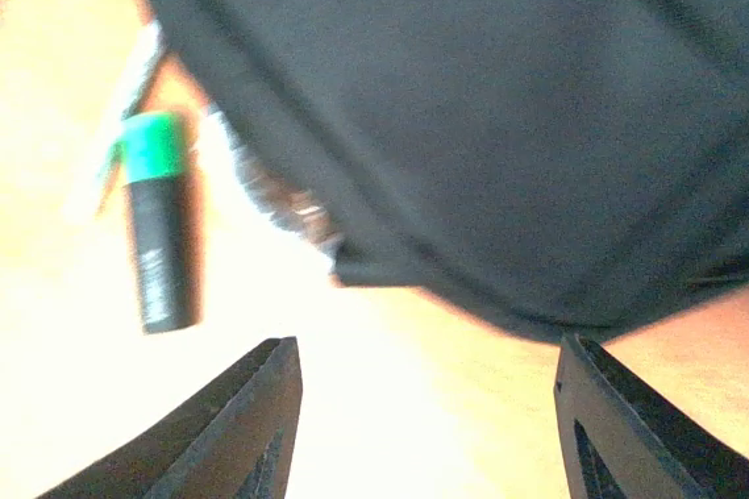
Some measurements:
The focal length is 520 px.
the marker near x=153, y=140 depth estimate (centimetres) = 24.8
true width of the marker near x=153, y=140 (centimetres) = 2.4
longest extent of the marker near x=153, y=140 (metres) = 0.104
